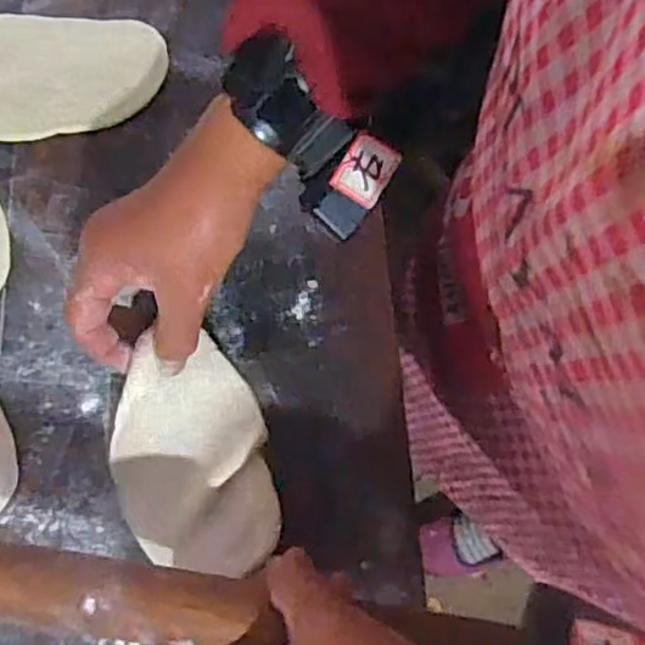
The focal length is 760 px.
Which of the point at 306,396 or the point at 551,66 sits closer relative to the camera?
the point at 551,66

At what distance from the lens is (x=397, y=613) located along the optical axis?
36.3 cm

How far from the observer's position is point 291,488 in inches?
15.78

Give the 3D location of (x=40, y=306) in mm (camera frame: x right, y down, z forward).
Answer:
(-161, -9, 424)

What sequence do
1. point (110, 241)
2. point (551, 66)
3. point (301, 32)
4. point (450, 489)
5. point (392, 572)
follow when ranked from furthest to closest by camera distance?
point (450, 489)
point (392, 572)
point (110, 241)
point (301, 32)
point (551, 66)

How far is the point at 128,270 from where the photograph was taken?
1.132 ft

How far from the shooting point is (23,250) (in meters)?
0.433

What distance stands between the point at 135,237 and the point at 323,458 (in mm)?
155

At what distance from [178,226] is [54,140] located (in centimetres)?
17.1

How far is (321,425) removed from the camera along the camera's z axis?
0.412m

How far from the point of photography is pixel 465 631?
1.168ft

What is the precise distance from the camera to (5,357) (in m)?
0.413

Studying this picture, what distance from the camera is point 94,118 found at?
460 mm

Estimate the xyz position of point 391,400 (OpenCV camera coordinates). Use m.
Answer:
(0.036, 0.042, 0.416)

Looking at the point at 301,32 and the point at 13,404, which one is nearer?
the point at 301,32

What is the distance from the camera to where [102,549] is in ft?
1.280

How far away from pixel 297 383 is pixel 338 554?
0.090m

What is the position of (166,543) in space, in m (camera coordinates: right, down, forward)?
(-0.080, 0.113, 0.391)

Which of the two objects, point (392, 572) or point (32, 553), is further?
point (392, 572)

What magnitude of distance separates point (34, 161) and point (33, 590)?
0.256 meters

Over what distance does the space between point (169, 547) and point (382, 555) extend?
10.8 centimetres

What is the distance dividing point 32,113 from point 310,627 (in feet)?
1.121

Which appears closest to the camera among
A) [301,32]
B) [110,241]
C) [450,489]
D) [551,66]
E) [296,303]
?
[551,66]
